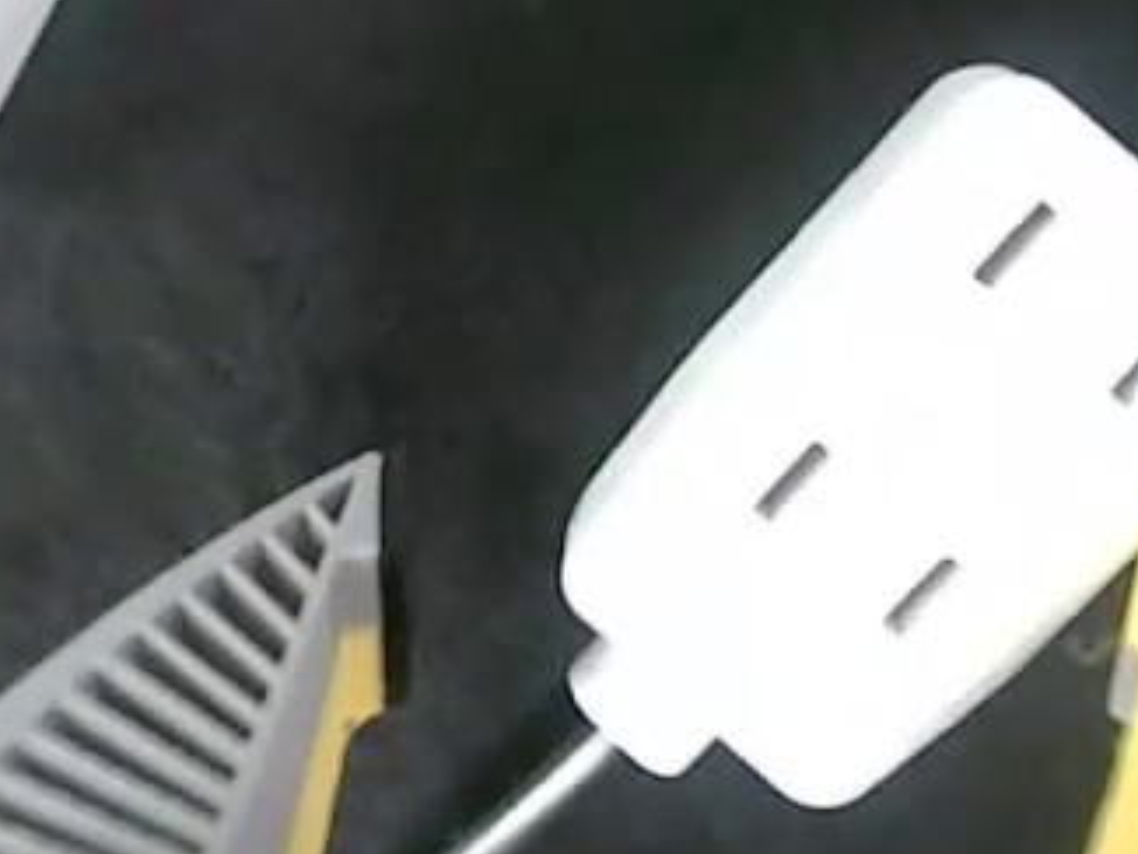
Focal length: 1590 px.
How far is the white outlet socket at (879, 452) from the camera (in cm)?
11.2
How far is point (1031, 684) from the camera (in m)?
0.13
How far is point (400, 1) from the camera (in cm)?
12.6
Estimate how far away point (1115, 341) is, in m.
0.11
